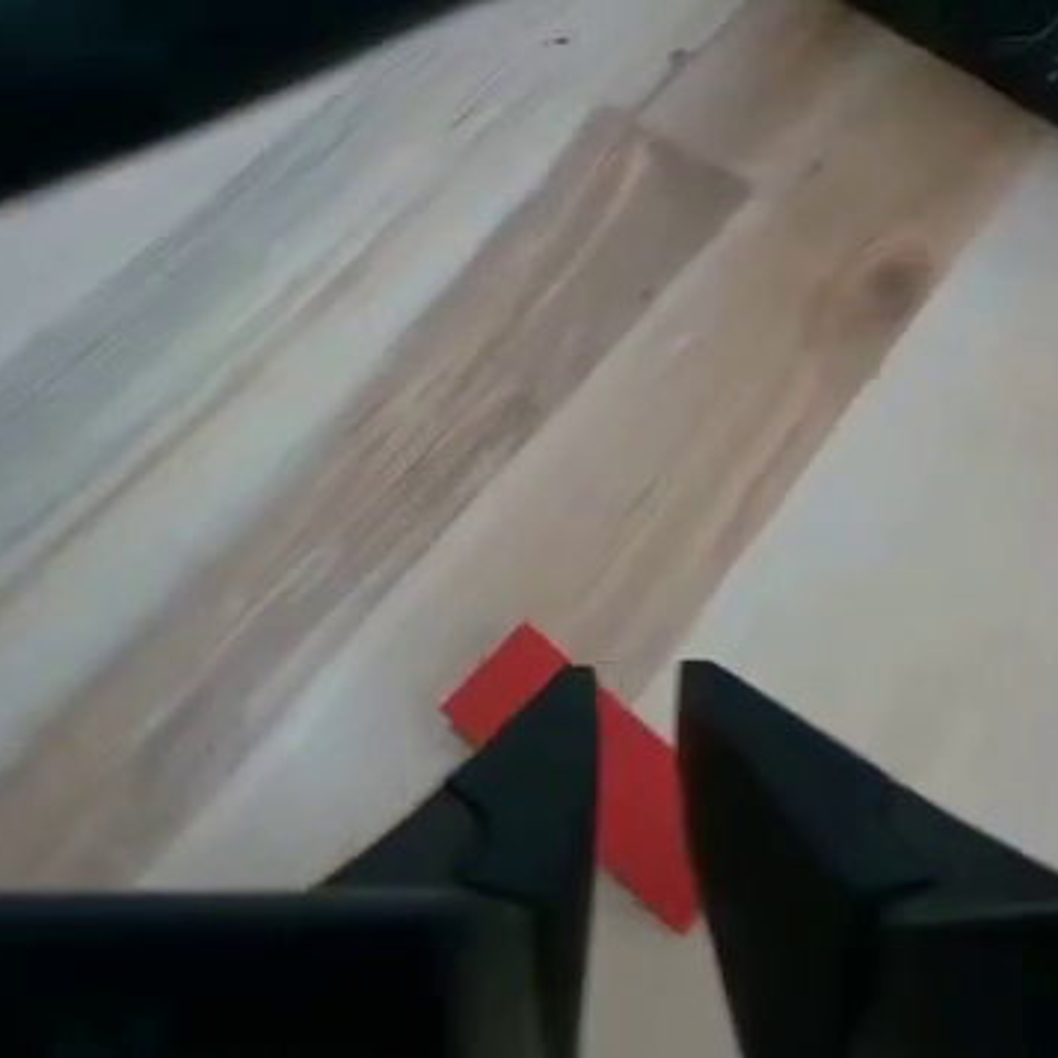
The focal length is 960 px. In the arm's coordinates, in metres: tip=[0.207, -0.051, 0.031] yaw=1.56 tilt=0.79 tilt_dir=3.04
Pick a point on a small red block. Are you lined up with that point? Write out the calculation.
Small red block: at (638, 804)
Spot straight below the gripper: (589, 793)
Offset right in the picture ≈ 0.007 m
Offset up in the picture ≈ -0.002 m
Picture right, in the arm's axes = (cos(yaw), sin(yaw)) = (cos(1.56), sin(1.56)) = (0.011, 1.000)
Picture up, in the arm's axes = (-sin(yaw), cos(yaw)) = (-1.000, 0.011)
Move = offset right × picture right + offset up × picture up = 0.007 × (0.011, 1.000) + (-0.002) × (-1.000, 0.011) = (0.002, 0.007) m
Target = tip + move = (0.207, -0.051) + (0.002, 0.007) = (0.209, -0.044) m
Distance to move = √(0.002² + 0.007²) = 0.007 m
Lined up (within 0.02 m)? 0.007 < 0.02, so yes
